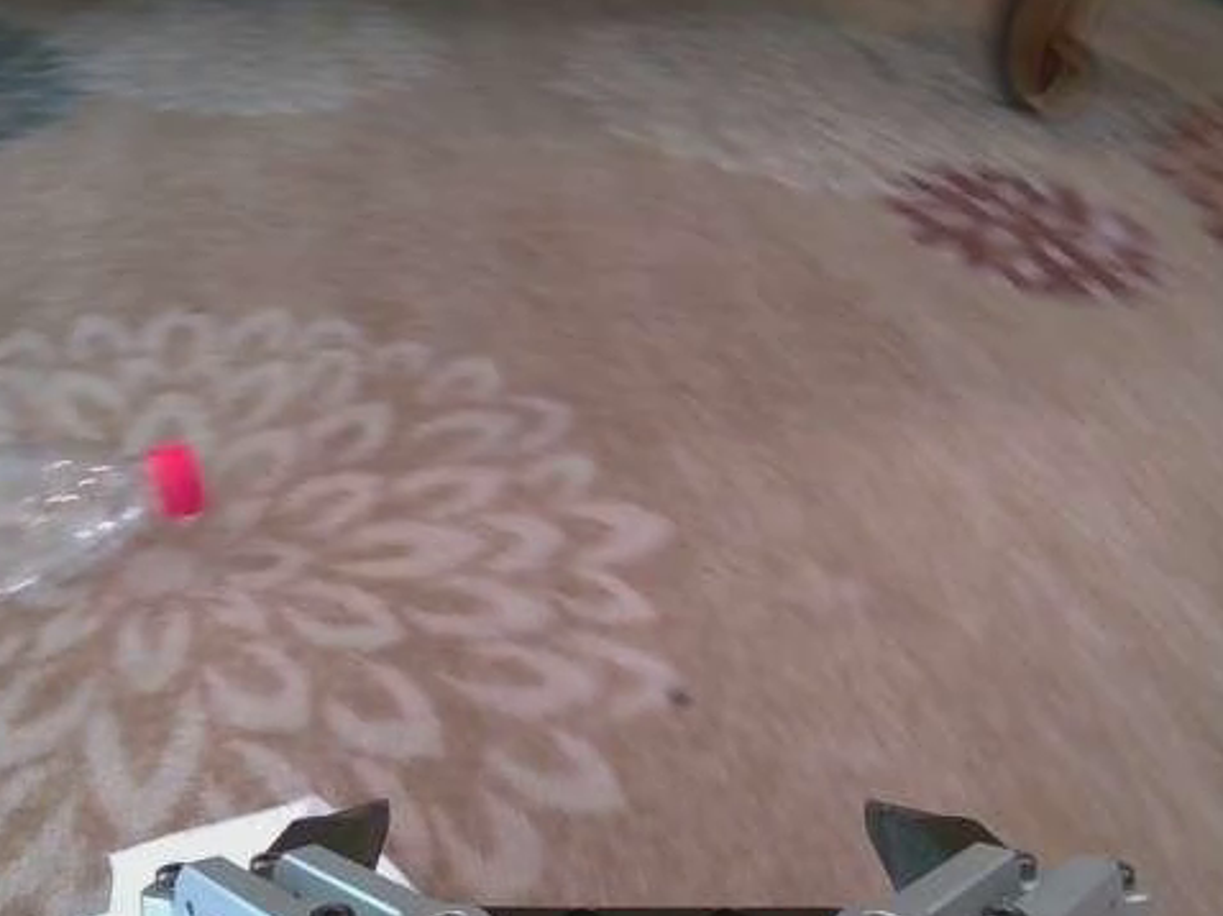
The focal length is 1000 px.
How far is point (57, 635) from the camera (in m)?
0.407
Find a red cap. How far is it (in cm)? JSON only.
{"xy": [175, 469], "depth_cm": 42.0}
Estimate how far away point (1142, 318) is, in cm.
67.5
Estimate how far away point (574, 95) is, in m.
0.859
